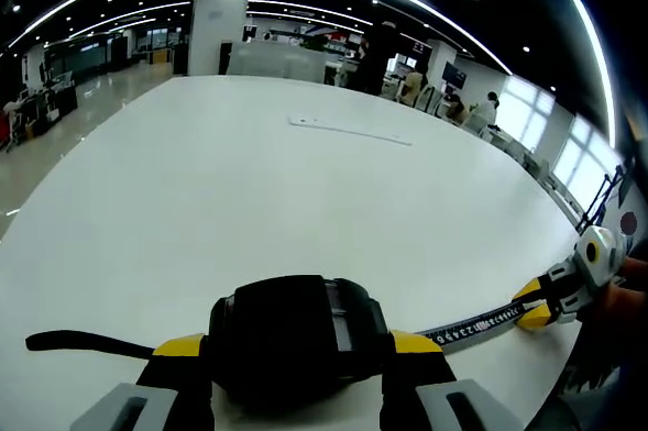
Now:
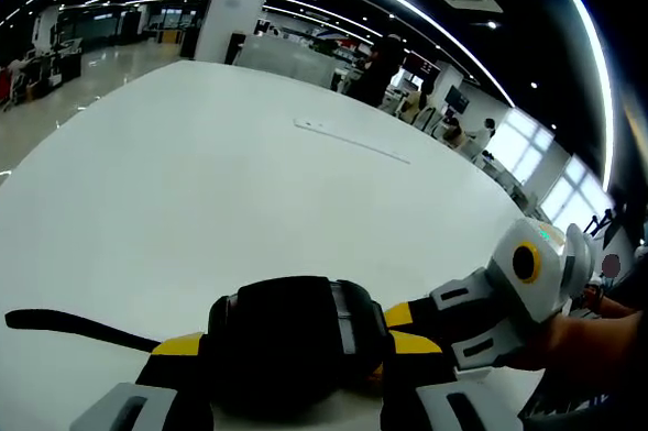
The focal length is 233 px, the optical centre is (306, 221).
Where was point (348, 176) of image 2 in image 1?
[349, 166]
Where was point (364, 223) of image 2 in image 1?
[370, 211]
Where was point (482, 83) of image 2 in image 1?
[476, 55]
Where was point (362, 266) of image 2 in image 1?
[370, 255]
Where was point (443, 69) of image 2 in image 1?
[435, 47]
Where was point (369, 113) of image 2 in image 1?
[367, 102]
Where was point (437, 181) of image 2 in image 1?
[444, 160]
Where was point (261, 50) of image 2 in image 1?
[251, 55]
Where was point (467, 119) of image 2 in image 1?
[467, 93]
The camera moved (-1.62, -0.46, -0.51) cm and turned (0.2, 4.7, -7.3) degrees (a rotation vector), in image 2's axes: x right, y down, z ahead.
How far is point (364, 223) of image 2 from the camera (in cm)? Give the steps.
Same point in image 1: (370, 211)
Lens distortion: small
With the camera's turn undone = (370, 211) rotated by (-0.2, -4.7, 7.3) degrees = (351, 219)
Disparity in x = 351 - 364 = -13 px
Pixels from centre = 351 - 306 = 45 px
Depth = (focal length × move right - pixels from centre × move ahead) / disparity = (233 × (-1.62) - 45 × (-0.51)) / (-13) = (-377.46 - (-22.95)) / (-13) = -354.51 / (-13) = 27.3 cm
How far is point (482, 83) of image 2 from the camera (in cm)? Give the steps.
Same point in image 1: (476, 55)
Lens distortion: too large to triangulate
Depth by eye ≈ 421.4 cm
